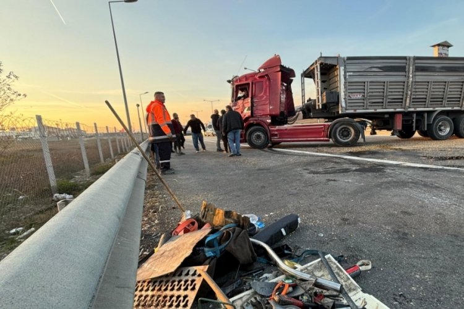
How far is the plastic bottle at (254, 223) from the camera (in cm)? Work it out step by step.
Edges: (248, 213), (256, 231)
Physical size parallel to the image plane ≈ 20.9 cm
Size in pixels = √((256 - 248)² + (231 - 213)²) = 20 px
Focal length ≈ 230 px
Depth = focal length × physical size / size in pixels = 230 × 20.9 / 20 = 240.3 cm
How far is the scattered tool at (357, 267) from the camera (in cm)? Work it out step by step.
Edges: (347, 273), (371, 261)
Physical size parallel to the image plane ≈ 18.7 cm
Size in pixels = √((371 - 347)² + (273 - 261)²) = 27 px
Depth = focal length × physical size / size in pixels = 230 × 18.7 / 27 = 159.3 cm
